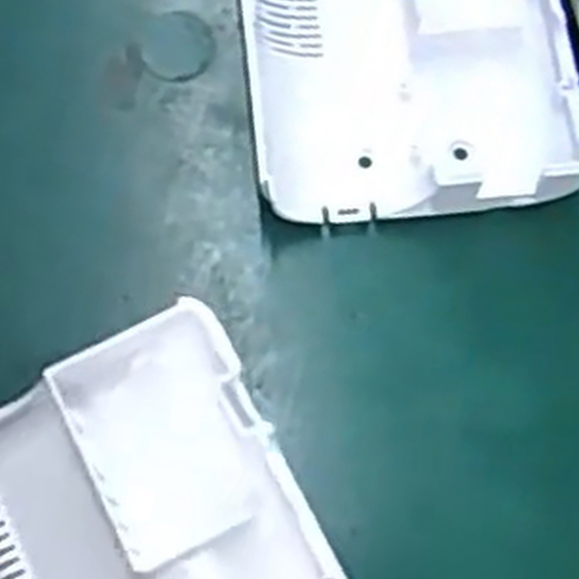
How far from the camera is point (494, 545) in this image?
0.224m

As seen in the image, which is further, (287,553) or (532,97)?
(532,97)

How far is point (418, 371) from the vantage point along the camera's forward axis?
235 millimetres

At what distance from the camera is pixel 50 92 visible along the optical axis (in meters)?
0.245

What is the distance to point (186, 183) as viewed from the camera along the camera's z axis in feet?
0.794

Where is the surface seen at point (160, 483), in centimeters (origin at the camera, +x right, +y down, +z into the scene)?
(-2.4, 3.6, 21.7)

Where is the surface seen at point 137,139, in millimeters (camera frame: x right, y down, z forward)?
(-33, -33, 245)

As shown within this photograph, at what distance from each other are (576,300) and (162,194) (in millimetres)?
90

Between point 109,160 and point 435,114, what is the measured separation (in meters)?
0.072

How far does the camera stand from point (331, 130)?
241 millimetres

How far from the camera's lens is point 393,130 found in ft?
0.797

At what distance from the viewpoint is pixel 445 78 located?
9.63 inches

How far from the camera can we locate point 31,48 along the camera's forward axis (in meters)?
0.247

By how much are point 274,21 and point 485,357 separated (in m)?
0.086

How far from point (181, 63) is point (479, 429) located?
0.102 metres

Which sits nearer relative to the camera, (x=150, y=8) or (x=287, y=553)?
(x=287, y=553)

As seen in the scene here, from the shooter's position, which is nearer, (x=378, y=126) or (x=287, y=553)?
(x=287, y=553)

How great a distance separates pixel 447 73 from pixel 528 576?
105 mm

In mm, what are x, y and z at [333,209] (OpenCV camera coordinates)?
(9, -17, 235)

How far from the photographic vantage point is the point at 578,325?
236 mm

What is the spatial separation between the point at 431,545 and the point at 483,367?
0.121 ft
